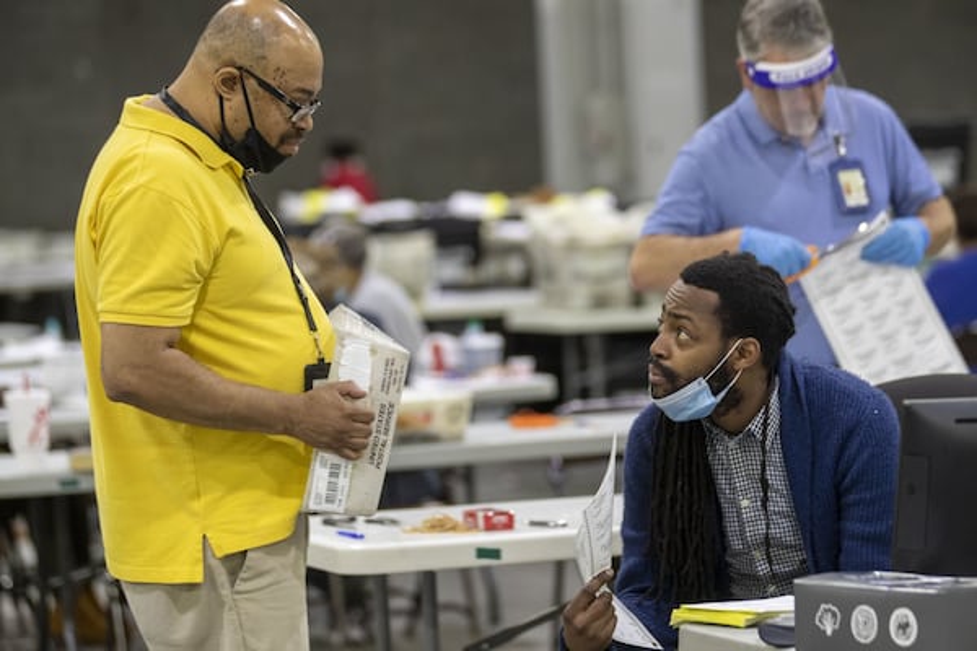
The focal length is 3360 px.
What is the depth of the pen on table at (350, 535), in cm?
660.4
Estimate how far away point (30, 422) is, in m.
8.57
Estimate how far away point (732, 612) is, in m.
4.63
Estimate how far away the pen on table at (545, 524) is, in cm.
670.0
